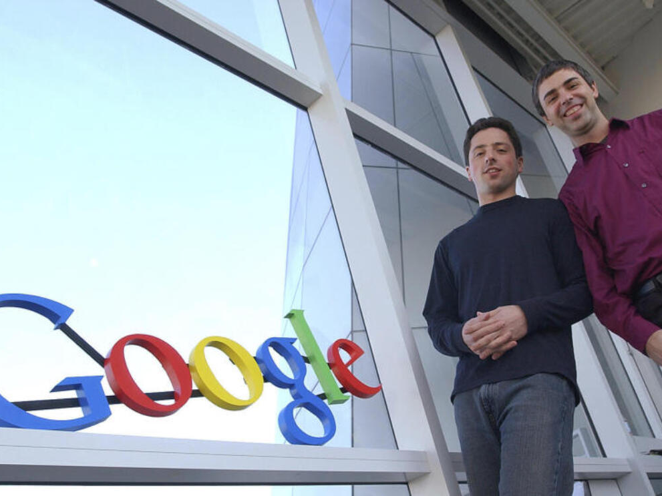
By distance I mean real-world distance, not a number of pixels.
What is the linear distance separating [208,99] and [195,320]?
875mm

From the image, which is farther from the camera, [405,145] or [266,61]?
[405,145]

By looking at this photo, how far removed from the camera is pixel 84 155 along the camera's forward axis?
1.62m

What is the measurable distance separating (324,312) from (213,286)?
0.43 m

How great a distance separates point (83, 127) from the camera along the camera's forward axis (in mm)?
1662

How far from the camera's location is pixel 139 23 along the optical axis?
81.8 inches

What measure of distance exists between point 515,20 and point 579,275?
3636 millimetres

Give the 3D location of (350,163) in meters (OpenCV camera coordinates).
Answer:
(0.07, -0.31, 2.20)

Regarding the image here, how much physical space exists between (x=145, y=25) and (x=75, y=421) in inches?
57.3

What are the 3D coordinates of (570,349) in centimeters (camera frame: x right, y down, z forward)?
(54, 23, 134)

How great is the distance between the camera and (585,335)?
303cm

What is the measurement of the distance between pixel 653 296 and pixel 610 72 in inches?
186

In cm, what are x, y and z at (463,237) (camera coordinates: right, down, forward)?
(35, -3, 159)

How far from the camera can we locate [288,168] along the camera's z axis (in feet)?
7.35

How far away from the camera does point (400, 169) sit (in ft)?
8.91

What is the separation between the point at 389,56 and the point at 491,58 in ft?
4.43

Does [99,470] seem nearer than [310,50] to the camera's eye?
Yes

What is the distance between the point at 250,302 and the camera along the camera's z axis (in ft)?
5.78

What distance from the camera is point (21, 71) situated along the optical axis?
163 cm

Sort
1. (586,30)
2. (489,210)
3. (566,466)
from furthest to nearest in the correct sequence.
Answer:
(586,30) → (489,210) → (566,466)

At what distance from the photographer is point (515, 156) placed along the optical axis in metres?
1.65

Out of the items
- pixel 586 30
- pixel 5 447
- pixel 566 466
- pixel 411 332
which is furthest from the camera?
pixel 586 30

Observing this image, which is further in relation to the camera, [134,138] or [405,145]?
[405,145]
